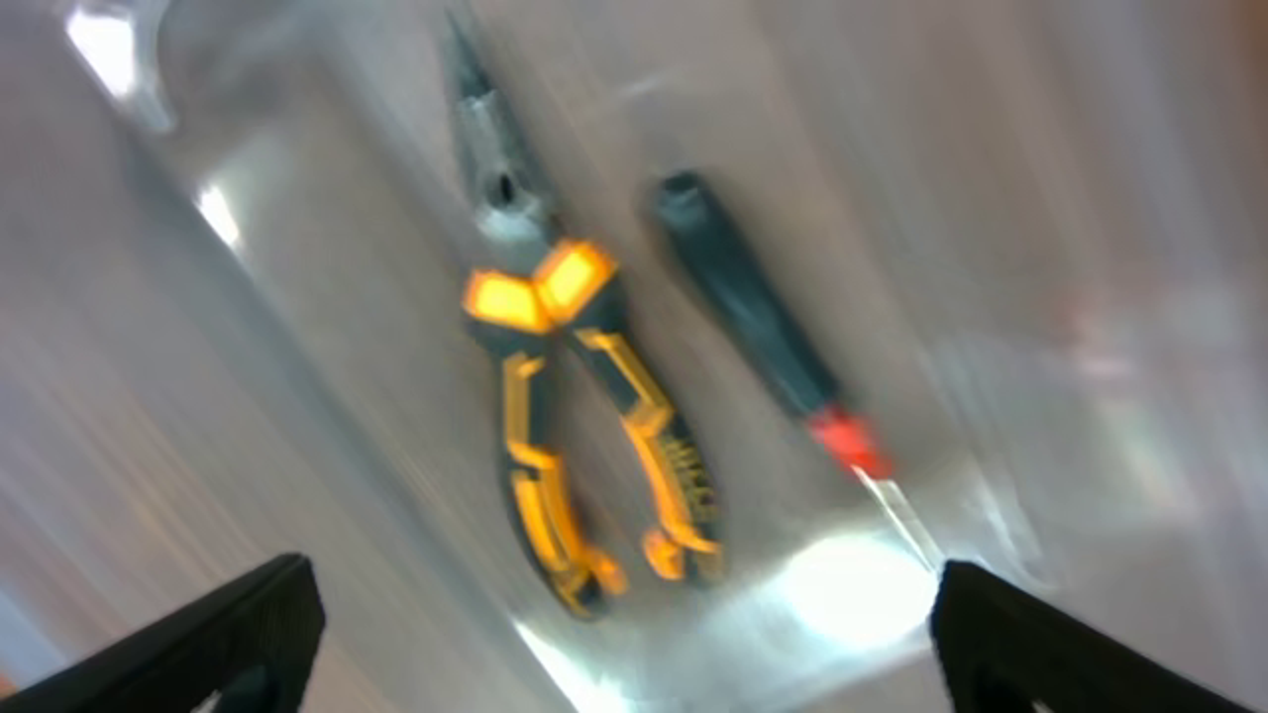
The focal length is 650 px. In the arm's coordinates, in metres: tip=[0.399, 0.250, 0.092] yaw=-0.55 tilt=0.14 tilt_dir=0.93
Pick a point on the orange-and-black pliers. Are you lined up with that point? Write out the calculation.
Orange-and-black pliers: at (543, 296)
Spot straight below the gripper: (625, 405)
Gap right in the image ~ -0.020 m
Gap up in the image ~ 0.029 m
Image right, in the arm's axes = (cos(yaw), sin(yaw)) = (cos(-0.55), sin(-0.55)) = (0.853, -0.523)
Image up, in the arm's axes = (-sin(yaw), cos(yaw)) = (0.523, 0.853)
Move = gap right * image right + gap up * image up = -0.020 * (0.853, -0.523) + 0.029 * (0.523, 0.853) = (-0.002, 0.035) m
Target = tip + move = (0.399, 0.250) + (-0.002, 0.035) = (0.397, 0.285) m
Length of the move = sqrt((-0.002)**2 + 0.035**2) = 0.035 m
Lined up (within 0.02 m)? 0.035 >= 0.02, so no
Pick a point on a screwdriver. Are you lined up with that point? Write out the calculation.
Screwdriver: at (694, 218)
Spot straight below the gripper: (625, 405)
Gap right in the image ~ 0.018 m
Gap up in the image ~ 0.047 m
Image right, in the arm's axes = (cos(yaw), sin(yaw)) = (cos(-0.55), sin(-0.55)) = (0.853, -0.523)
Image up, in the arm's axes = (-sin(yaw), cos(yaw)) = (0.523, 0.853)
Move = gap right * image right + gap up * image up = 0.018 * (0.853, -0.523) + 0.047 * (0.523, 0.853) = (0.040, 0.031) m
Target = tip + move = (0.399, 0.250) + (0.040, 0.031) = (0.439, 0.281) m
Length of the move = sqrt(0.040**2 + 0.031**2) = 0.051 m
Lined up (within 0.02 m)? 0.051 >= 0.02, so no
